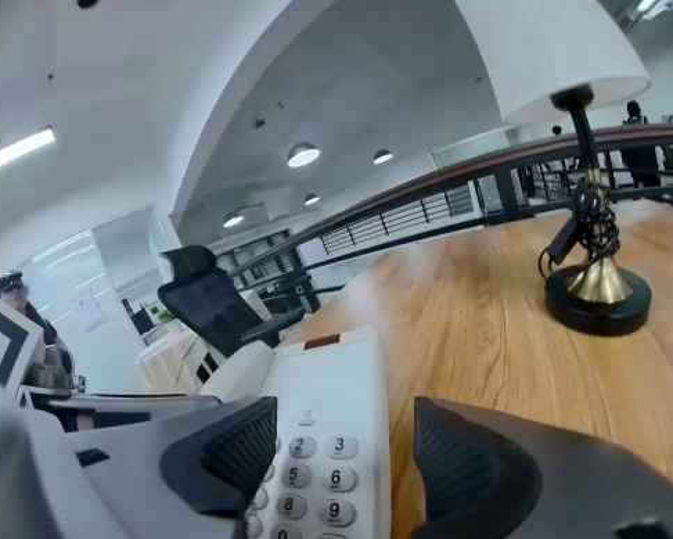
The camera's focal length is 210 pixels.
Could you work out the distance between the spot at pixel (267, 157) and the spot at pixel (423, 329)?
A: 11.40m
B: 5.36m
B

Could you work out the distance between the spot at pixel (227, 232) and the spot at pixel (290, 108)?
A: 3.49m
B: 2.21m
A

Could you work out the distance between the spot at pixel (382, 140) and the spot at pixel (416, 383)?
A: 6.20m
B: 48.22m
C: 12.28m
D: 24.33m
A

